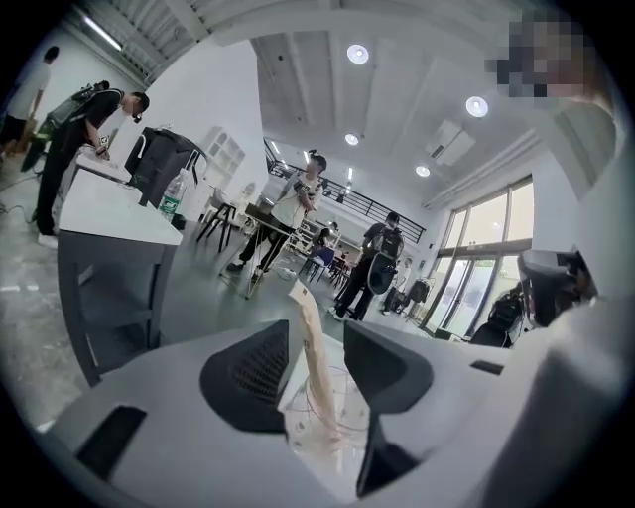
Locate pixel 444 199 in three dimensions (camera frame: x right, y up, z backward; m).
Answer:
(4.884, 2.009, -4.576)

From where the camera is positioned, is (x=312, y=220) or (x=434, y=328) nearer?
(x=434, y=328)

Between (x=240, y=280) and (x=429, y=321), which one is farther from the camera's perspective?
(x=429, y=321)

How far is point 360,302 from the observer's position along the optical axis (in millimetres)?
1756

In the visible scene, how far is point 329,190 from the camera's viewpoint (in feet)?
21.122

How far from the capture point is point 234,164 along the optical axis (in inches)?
109.27

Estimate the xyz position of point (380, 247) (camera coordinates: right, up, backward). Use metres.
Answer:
(0.712, 0.050, -1.604)

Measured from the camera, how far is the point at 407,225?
19.425 feet

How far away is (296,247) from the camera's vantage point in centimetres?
602.9

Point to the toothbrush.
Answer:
[311, 359]

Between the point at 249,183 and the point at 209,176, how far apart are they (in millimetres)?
1333

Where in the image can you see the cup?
(332,409)

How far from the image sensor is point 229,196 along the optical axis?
10.410 ft

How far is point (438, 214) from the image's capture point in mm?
5178

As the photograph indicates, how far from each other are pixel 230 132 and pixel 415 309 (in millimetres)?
7194

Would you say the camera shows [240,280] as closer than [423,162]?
Yes

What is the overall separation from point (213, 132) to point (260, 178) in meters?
2.026

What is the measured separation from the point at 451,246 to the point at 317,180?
17.152 ft

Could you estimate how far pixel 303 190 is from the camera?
152.3cm
